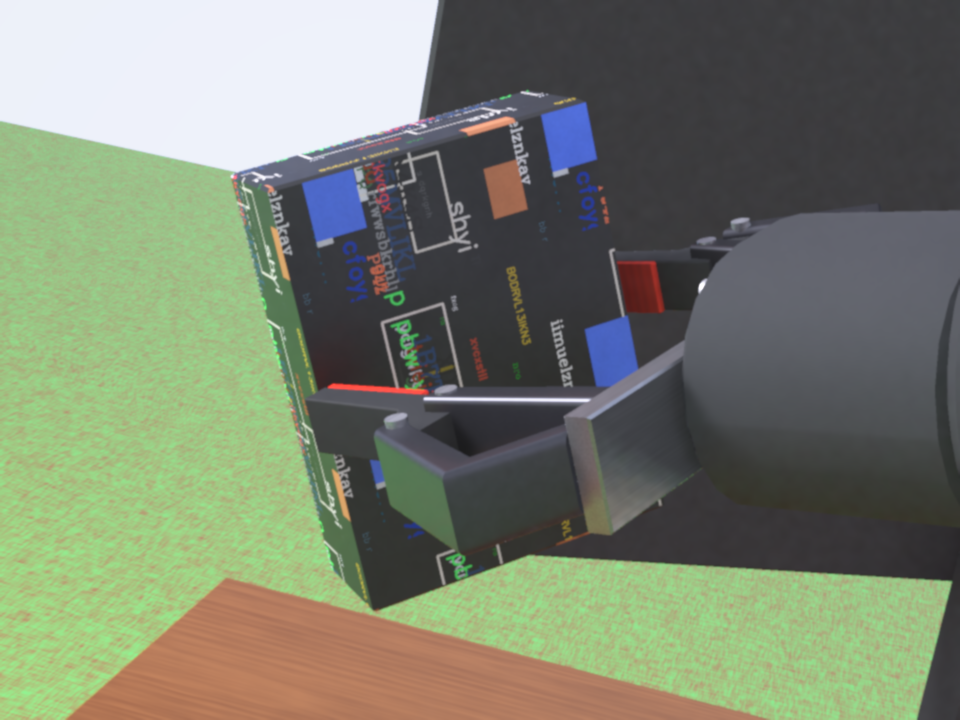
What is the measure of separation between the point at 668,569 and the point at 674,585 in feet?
0.215

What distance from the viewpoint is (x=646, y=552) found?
68.7 cm

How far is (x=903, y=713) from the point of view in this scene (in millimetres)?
2477

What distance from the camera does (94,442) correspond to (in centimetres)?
296.4

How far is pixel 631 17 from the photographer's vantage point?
2.048 ft

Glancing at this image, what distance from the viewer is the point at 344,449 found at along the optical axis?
38.6cm

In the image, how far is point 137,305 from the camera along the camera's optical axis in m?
3.835

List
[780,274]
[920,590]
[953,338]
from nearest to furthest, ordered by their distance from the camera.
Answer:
[953,338]
[780,274]
[920,590]

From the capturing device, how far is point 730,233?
17.31 inches

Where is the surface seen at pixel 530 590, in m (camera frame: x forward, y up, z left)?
(2.672, -0.335, -0.073)

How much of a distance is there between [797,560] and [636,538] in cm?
6.8

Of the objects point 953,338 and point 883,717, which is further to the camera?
point 883,717

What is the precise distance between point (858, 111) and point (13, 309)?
316.5 cm

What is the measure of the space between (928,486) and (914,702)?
90.76 inches

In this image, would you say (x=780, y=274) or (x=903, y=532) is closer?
(x=780, y=274)

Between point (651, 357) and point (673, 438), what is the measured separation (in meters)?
0.321

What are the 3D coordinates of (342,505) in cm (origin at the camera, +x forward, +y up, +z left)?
(41.1, -3.3, 3.1)

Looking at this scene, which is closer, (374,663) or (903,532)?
(903,532)

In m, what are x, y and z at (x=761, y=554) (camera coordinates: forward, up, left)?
(0.701, -0.074, -0.107)

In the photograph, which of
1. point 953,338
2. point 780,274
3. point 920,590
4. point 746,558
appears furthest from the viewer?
point 920,590

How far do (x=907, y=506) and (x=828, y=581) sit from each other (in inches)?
105.13

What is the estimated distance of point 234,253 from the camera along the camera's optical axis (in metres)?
4.465

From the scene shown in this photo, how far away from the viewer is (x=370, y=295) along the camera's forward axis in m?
0.400
